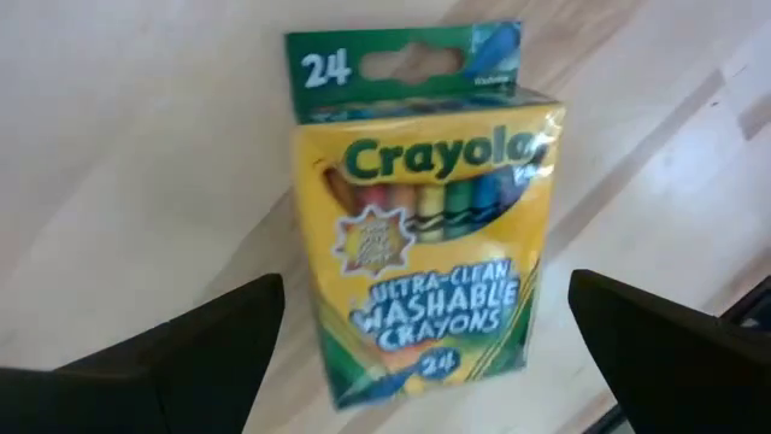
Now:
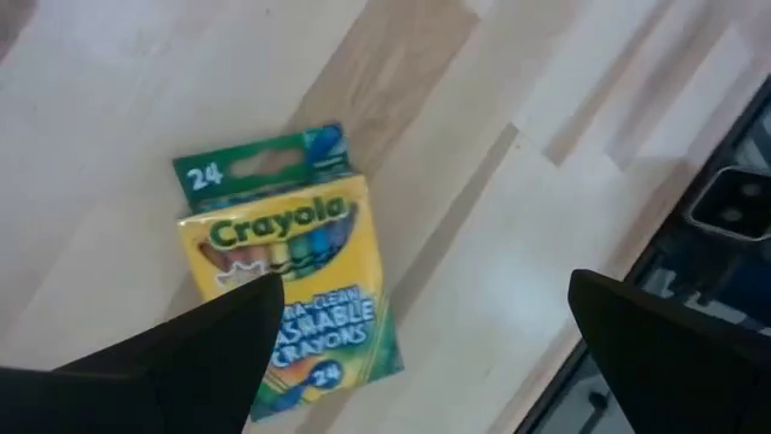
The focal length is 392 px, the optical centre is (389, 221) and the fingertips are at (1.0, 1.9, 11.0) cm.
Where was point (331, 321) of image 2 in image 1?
[466, 301]
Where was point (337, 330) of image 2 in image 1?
[468, 313]
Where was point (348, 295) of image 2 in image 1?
[495, 272]
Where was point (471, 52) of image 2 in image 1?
out of view
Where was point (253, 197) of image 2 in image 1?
[409, 110]
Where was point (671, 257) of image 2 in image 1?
out of view
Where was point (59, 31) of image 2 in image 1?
out of view
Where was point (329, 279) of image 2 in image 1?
[481, 246]
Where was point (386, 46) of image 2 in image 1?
out of view
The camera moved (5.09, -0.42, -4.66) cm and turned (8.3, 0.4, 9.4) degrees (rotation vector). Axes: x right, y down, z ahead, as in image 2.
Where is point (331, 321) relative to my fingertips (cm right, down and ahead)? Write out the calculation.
Match in image 1: (466, 301)
Lens distortion: small
Corrected for the turn = (466, 301) rotated by (-8.3, -0.4, -9.4) degrees = (483, 348)
Disparity in x = 483 - 331 = 152 px
Pixels from centre = 483 - 389 = 94 px
Depth = (focal length * move right - pixels from centre * move ahead) / disparity = (392 * 5.09 - 94 * (-4.66)) / 152 = (1995.28 - (-438.04)) / 152 = 2433.32 / 152 = 16.0 cm
Right of the camera = (x - centre x) * depth / focal length = (331 - 389) * 16.0 / 392 = -2.4 cm
Down from the camera = (y - centre y) * depth / focal length = (321 - 221) * 16.0 / 392 = 4.1 cm
Offset = (right, down, depth) - fingertips = (-2.4, 4.1, 16.0) - (1.0, 1.9, 11.0) = (-3.4, 2.2, 5.0) cm
Between the fingers? no
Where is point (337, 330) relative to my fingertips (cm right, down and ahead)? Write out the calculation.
Match in image 1: (468, 313)
Lens distortion: small
Corrected for the turn = (468, 313) rotated by (-8.3, -0.4, -9.4) degrees = (488, 360)
Disparity in x = 488 - 337 = 151 px
Pixels from centre = 488 - 389 = 99 px
Depth = (focal length * move right - pixels from centre * move ahead) / disparity = (392 * 5.09 - 99 * (-4.66)) / 151 = (1995.28 - (-461.34)) / 151 = 2456.62 / 151 = 16.3 cm
Right of the camera = (x - centre x) * depth / focal length = (337 - 389) * 16.3 / 392 = -2.2 cm
Down from the camera = (y - centre y) * depth / focal length = (330 - 221) * 16.3 / 392 = 4.5 cm
Offset = (right, down, depth) - fingertips = (-2.2, 4.5, 16.3) - (1.0, 1.9, 11.0) = (-3.2, 2.6, 5.3) cm
Between the fingers? no
